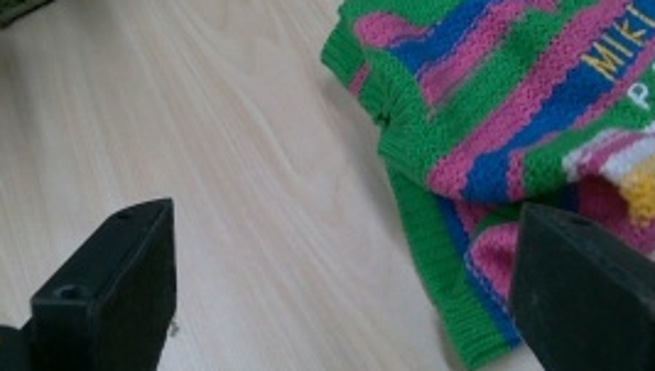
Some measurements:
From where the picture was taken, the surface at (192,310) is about 23.0 centimetres away.
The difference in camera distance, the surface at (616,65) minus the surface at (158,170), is -6.4 centimetres.
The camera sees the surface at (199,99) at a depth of 28.8 centimetres.
